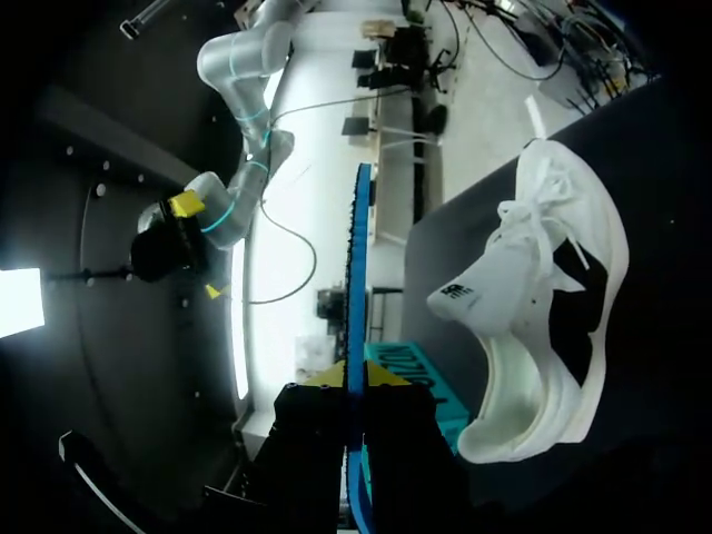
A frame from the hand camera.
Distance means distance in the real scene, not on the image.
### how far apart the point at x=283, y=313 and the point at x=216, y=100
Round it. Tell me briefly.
It's about 359 centimetres.

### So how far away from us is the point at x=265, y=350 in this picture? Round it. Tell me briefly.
It's about 328 centimetres away.

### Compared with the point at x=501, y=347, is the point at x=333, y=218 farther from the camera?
Yep.

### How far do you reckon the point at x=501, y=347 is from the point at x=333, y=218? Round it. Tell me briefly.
Around 312 centimetres, point to point.

